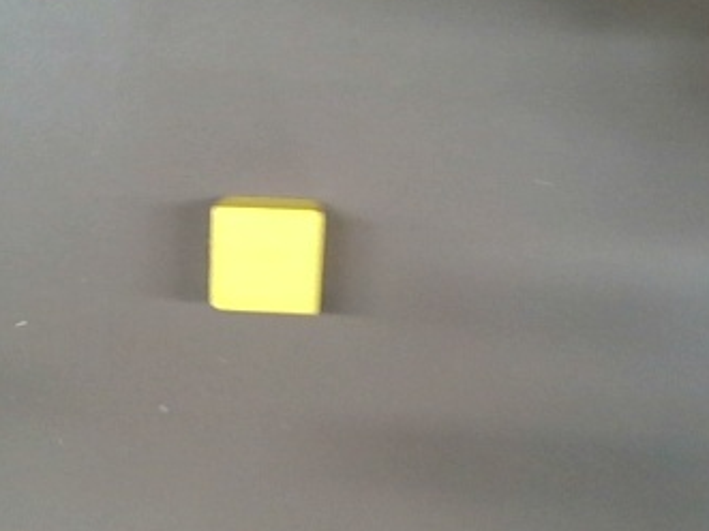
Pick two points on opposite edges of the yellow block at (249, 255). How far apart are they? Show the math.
Actual span ≈ 5.1 cm
Opposite edges: (210, 255), (322, 255)
Span in the image = 322 - 210 = 112 px
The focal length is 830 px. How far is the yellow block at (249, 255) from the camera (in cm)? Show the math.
Distance from the camera = focal length · actual span / span in the image = 830 · 5.1 / 112 = 37.8 cm
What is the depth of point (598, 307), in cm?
43.4
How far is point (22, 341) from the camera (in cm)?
45.0
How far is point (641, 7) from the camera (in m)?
0.399
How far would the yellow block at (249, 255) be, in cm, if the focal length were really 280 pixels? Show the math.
Distance from the camera = focal length · actual span / span in the image = 280 · 5.1 / 112 = 12.8 cm
